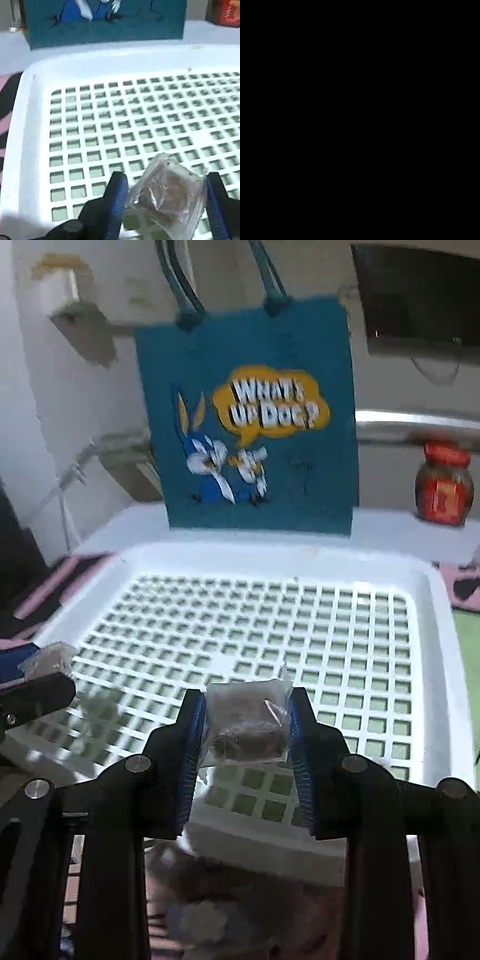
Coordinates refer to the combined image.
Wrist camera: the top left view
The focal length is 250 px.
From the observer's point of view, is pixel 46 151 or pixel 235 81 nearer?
pixel 46 151

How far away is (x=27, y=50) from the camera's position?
364mm

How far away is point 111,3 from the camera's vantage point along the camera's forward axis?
0.351 m

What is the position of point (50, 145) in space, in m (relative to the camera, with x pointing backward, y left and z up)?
(-0.205, 0.058, -0.021)

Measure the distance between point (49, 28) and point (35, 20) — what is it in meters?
0.026

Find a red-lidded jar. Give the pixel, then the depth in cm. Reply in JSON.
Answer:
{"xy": [229, 1], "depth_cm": 40.1}

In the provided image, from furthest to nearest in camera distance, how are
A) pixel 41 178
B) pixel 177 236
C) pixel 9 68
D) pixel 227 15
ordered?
pixel 227 15 → pixel 9 68 → pixel 41 178 → pixel 177 236

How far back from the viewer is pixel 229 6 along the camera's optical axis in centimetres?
40.7

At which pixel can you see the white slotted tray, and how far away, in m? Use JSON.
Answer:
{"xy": [86, 65], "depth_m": 0.265}

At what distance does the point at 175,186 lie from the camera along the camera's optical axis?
110mm

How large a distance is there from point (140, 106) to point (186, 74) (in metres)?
0.078

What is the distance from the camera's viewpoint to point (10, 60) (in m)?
0.344

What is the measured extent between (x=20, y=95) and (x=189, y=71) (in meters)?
0.186

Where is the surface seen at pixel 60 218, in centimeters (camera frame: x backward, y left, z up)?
(-15.7, 4.2, -6.5)

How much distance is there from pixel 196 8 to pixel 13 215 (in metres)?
1.396

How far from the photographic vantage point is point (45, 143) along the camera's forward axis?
20.5 centimetres

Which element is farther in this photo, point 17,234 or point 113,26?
point 113,26

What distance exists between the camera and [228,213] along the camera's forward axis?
81mm

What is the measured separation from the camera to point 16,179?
15.1cm
